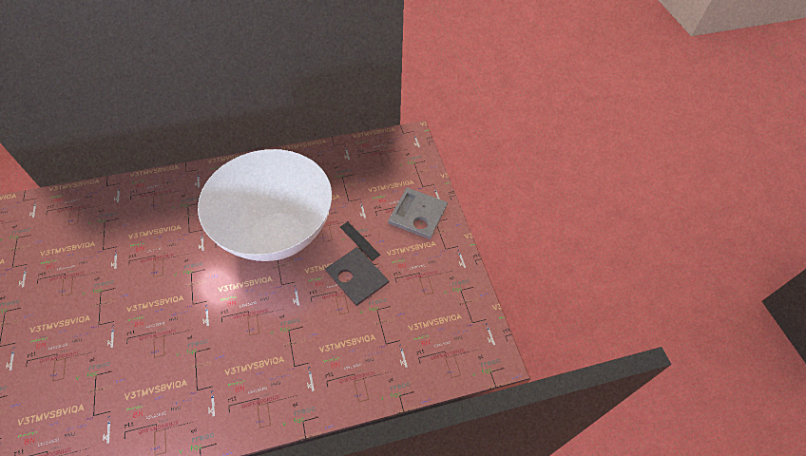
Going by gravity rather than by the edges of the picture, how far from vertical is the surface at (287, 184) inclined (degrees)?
about 32°
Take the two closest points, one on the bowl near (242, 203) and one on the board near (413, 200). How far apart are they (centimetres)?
about 14.1 centimeters
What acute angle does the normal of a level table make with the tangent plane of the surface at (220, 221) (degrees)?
about 30°
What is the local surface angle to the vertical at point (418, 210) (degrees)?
about 88°
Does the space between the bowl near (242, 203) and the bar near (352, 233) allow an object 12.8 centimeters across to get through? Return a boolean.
false
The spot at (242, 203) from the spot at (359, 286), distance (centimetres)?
about 30.1 centimeters
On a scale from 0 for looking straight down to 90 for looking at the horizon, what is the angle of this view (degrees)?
about 34°
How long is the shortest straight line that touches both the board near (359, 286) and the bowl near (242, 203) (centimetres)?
about 5.9 centimeters
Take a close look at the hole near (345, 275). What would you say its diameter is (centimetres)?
about 2.9 centimeters
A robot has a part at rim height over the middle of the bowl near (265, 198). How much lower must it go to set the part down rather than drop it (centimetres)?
about 12.4 centimeters
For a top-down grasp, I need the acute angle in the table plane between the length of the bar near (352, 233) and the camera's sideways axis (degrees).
about 49°
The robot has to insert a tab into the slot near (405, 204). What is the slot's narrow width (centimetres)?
about 2.0 centimeters
